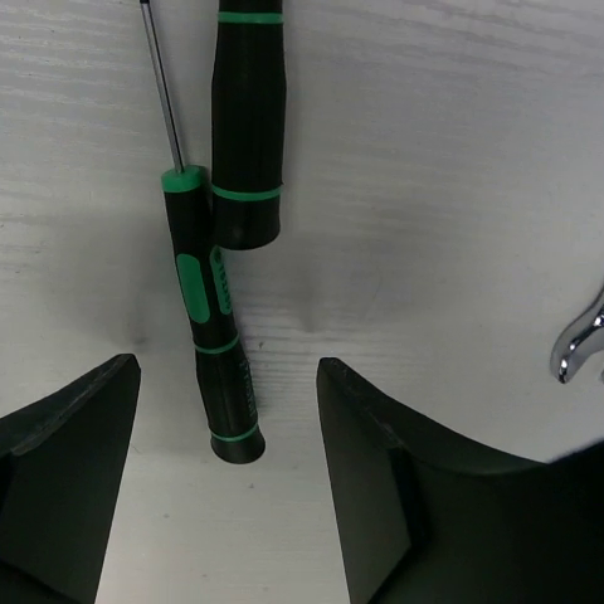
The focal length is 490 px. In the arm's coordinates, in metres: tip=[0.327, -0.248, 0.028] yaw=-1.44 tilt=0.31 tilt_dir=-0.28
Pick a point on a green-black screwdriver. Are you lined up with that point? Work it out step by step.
Green-black screwdriver: at (223, 370)
Where the gripper would land: (227, 365)
Gap right in the image ~ -0.002 m
Gap up in the image ~ 0.003 m
Image right, in the arm's axes = (cos(yaw), sin(yaw)) = (cos(-1.44), sin(-1.44)) = (0.130, -0.991)
Image up, in the arm's axes = (-sin(yaw), cos(yaw)) = (0.991, 0.130)
Move = gap right * image right + gap up * image up = -0.002 * (0.130, -0.991) + 0.003 * (0.991, 0.130) = (0.003, 0.002) m
Target = tip + move = (0.327, -0.248) + (0.003, 0.002) = (0.330, -0.246) m
Distance to move = sqrt(0.003**2 + 0.002**2) = 0.004 m
Lined up (within 0.02 m)? 0.004 < 0.02, so yes
